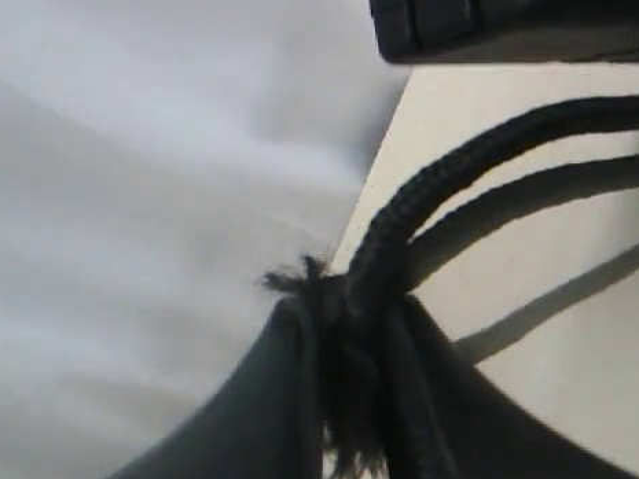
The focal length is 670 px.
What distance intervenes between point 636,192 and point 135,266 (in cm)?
32.1

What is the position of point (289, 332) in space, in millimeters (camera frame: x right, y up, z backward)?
(-4, -14, -101)

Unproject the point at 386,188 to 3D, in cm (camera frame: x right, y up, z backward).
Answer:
(5.4, 4.1, -53.7)

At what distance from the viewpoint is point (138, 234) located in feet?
1.538

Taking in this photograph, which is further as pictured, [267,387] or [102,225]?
[102,225]

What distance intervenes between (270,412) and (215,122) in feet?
1.385

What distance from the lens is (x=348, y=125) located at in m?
0.552

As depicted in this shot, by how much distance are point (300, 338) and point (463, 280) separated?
0.351 m

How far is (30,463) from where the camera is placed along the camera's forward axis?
45.7cm

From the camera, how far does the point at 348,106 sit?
1.798 ft

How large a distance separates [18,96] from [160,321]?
178 mm

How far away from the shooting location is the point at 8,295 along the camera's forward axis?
43.5cm

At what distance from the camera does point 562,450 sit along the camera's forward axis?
68 mm

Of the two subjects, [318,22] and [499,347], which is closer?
[499,347]

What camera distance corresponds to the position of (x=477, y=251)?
0.434 m

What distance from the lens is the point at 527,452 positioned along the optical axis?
68 millimetres

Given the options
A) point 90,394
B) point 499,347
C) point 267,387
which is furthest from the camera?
point 90,394

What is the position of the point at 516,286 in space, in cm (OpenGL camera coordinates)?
(11.7, -2.8, -40.1)

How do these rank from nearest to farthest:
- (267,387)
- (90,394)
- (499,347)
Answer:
(267,387)
(499,347)
(90,394)

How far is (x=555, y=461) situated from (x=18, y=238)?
421 millimetres

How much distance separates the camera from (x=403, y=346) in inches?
3.75

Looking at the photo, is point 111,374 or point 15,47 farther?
point 111,374
